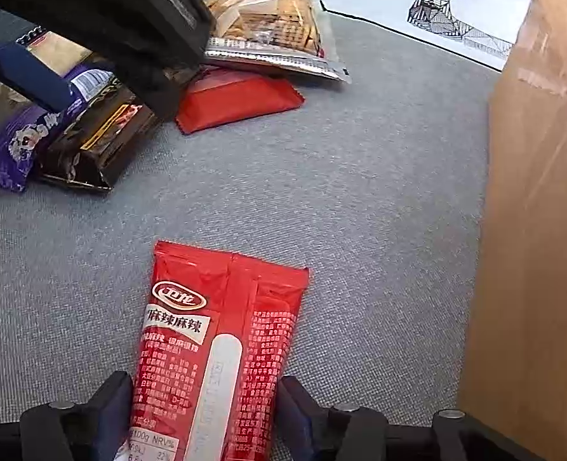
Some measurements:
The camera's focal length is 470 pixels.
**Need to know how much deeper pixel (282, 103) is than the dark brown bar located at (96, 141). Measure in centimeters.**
about 6.2 cm

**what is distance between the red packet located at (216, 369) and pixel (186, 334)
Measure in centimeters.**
about 1.6 cm

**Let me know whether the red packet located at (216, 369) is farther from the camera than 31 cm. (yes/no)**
no

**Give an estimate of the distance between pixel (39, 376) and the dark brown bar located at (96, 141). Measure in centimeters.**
about 12.0 cm

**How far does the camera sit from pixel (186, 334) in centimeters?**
about 15.0 cm

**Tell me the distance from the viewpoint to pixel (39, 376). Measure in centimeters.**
about 15.5 cm

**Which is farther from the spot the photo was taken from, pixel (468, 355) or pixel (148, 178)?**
pixel (148, 178)

